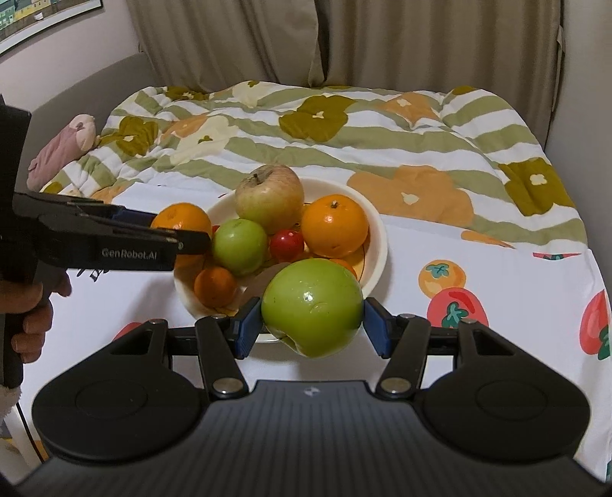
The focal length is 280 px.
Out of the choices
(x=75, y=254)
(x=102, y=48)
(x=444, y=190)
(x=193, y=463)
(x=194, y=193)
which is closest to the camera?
(x=193, y=463)

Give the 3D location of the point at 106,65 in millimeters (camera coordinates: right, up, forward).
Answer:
(-1140, 948, 1072)

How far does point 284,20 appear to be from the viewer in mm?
902

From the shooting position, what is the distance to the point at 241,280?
0.254 meters

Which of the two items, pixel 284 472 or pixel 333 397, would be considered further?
pixel 333 397

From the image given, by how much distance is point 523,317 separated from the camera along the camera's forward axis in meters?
0.198

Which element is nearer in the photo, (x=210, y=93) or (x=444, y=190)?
(x=444, y=190)

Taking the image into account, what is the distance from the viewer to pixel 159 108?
1.144m

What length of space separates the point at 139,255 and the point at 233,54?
55.74 inches

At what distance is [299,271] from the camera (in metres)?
0.130

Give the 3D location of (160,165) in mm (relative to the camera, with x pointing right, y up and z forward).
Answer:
(-518, 242, 870)

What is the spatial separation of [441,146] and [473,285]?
1.765ft

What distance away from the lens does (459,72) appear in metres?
0.941

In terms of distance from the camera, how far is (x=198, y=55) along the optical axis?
1253 mm

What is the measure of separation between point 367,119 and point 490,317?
0.680 m

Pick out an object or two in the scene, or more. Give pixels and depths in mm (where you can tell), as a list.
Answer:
- white cloth (478,291): 228 mm
- green apple (312,308): 117 mm
- pink plush (61,149)

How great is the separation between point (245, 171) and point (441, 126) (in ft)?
1.997

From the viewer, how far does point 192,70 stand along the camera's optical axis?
1.331 metres
